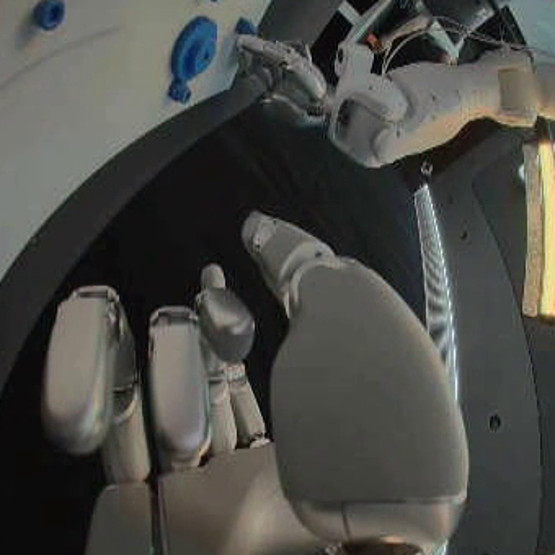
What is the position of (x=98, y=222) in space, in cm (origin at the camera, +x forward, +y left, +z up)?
(22.2, 22.1, 6.3)

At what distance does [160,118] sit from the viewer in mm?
219

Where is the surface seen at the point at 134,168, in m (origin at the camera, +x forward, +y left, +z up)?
(0.243, 0.182, 0.119)

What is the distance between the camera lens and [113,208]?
0.24 m

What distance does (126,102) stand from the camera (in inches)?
6.09

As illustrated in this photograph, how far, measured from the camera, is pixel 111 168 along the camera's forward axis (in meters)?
0.20

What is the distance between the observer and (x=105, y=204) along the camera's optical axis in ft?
0.72

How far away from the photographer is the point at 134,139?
19.8 centimetres

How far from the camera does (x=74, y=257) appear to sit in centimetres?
19.9

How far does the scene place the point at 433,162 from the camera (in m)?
2.36

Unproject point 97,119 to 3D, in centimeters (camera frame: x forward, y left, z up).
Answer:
(13.3, 14.6, 11.2)

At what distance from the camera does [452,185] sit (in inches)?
83.78
